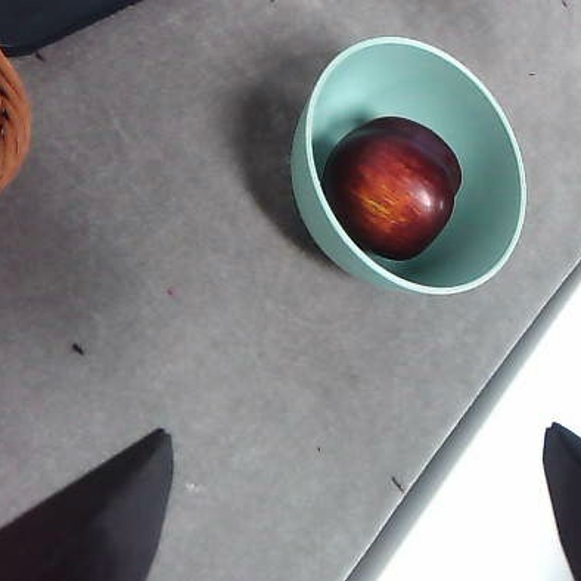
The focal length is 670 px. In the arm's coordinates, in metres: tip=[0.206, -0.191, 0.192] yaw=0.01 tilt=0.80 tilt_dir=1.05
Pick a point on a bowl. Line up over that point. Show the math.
Bowl: at (384, 75)
Where the gripper would land: (167, 475)
Gap right in the picture ≈ 0.082 m
Gap up in the picture ≈ 0.188 m
Picture right, in the arm's axes = (cos(yaw), sin(yaw)) = (cos(0.01), sin(0.01)) = (1.000, 0.010)
Picture up, in the arm's axes = (-sin(yaw), cos(yaw)) = (-0.010, 1.000)
Move = gap right × picture right + gap up × picture up = 0.082 × (1.000, 0.010) + 0.188 × (-0.010, 1.000) = (0.080, 0.189) m
New position = tip + move = (0.206, -0.191) + (0.080, 0.189) = (0.286, -0.002) m
Length of the move = √(0.080² + 0.189²) = 0.205 m
Lined up before the move (within 0.02 m)? 0.205 ≥ 0.02, so no
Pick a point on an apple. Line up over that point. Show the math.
Apple: at (390, 173)
Where the gripper would land: (167, 475)
Gap right in the picture ≈ 0.072 m
Gap up in the picture ≈ 0.124 m
Picture right, in the arm's axes = (cos(yaw), sin(yaw)) = (cos(0.01), sin(0.01)) = (1.000, 0.010)
Picture up, in the arm's axes = (-sin(yaw), cos(yaw)) = (-0.010, 1.000)
Move = gap right × picture right + gap up × picture up = 0.072 × (1.000, 0.010) + 0.124 × (-0.010, 1.000) = (0.071, 0.125) m
New position = tip + move = (0.206, -0.191) + (0.071, 0.125) = (0.277, -0.066) m
Length of the move = √(0.071² + 0.125²) = 0.144 m
Lined up before the move (within 0.02 m)? 0.144 ≥ 0.02, so no
